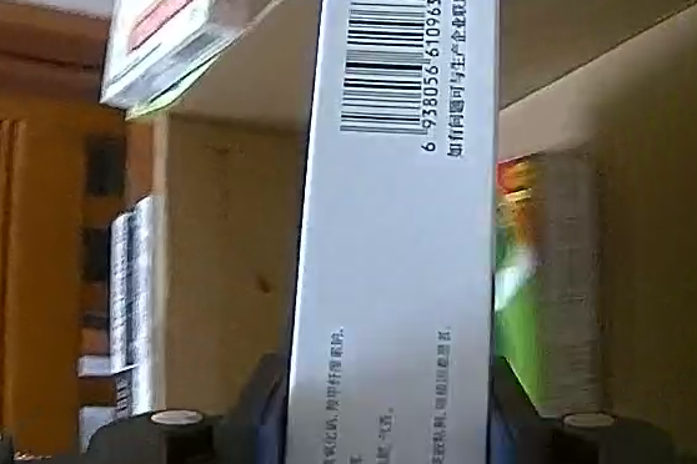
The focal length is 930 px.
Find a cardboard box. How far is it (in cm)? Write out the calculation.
Pixel: (391, 341)
Edge pixels: (299, 265), (490, 279)
Apparent size = √((490 − 299)² + (279 − 265)²) = 192 px
Physical size ≈ 2.5 cm
Depth = focal length × physical size ÷ apparent size = 930 × 2.5 ÷ 192 = 12.1 cm
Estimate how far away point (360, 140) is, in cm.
12.7
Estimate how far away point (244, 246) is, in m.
0.291
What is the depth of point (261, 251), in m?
0.294
